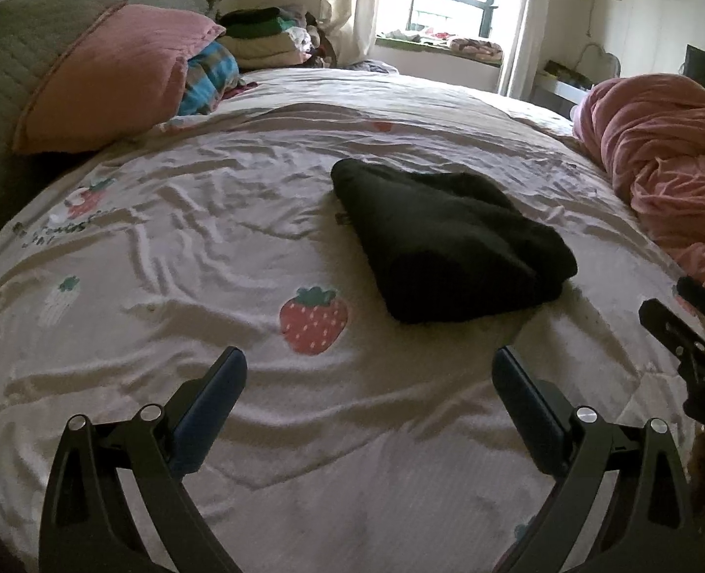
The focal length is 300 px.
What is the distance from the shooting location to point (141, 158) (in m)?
0.447

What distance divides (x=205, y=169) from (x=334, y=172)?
224 mm

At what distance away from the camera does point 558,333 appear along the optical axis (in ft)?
0.789

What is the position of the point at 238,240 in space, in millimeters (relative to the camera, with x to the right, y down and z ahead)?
(-126, -49, 316)

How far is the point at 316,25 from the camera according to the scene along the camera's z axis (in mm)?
1758

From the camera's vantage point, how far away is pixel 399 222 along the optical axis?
0.848 feet

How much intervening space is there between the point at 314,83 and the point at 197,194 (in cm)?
94.8

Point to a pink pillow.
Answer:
(117, 83)

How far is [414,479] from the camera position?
0.155 m

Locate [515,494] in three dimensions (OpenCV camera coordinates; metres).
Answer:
(0.102, 0.137, 0.140)

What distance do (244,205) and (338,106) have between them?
430mm

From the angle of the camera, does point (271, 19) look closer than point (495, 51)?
Yes

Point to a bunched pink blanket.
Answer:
(678, 171)

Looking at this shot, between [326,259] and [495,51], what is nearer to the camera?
[326,259]

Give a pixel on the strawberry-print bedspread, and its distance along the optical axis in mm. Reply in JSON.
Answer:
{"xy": [220, 229], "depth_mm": 327}

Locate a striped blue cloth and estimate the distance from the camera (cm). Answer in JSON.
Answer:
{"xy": [208, 76], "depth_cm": 58.7}

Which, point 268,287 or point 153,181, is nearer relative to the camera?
point 268,287

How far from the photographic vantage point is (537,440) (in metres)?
0.069

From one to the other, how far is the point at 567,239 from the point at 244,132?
2.016ft

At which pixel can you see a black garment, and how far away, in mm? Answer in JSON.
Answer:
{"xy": [445, 239], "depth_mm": 235}

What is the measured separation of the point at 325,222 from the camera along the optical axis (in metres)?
0.345

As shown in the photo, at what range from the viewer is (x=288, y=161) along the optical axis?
448 millimetres
